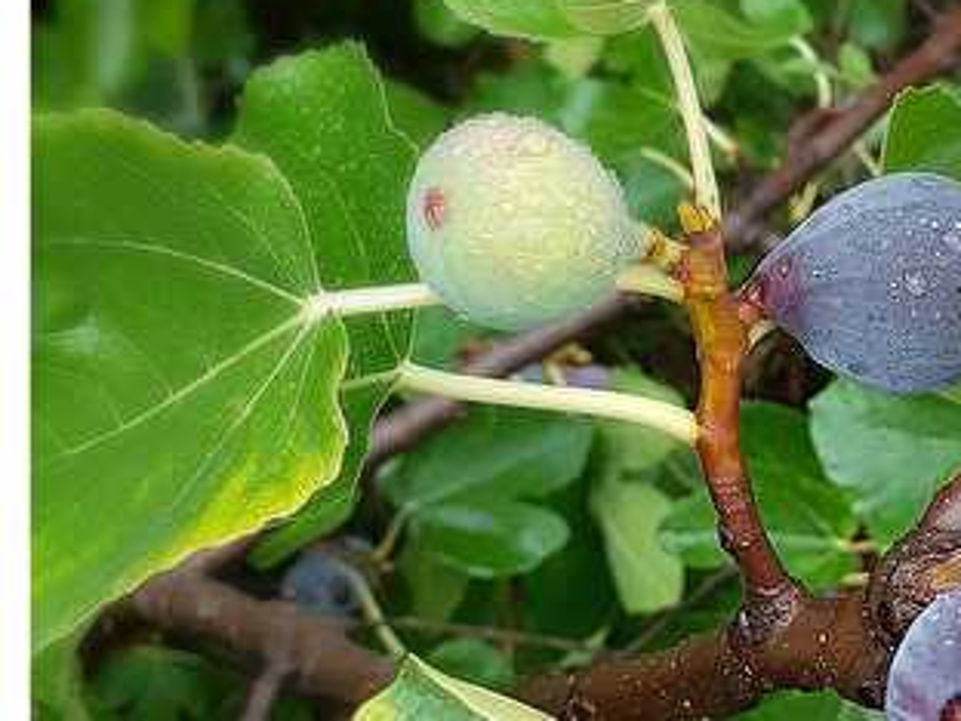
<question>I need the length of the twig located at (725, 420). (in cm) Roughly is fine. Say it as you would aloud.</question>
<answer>eight centimetres</answer>
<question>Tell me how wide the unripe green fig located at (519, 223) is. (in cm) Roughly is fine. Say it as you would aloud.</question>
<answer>four centimetres</answer>
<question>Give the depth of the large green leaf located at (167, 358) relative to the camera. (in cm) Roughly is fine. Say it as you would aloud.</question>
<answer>sixty-seven centimetres</answer>
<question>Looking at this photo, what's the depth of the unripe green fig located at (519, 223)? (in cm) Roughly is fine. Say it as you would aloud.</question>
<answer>sixty-four centimetres</answer>
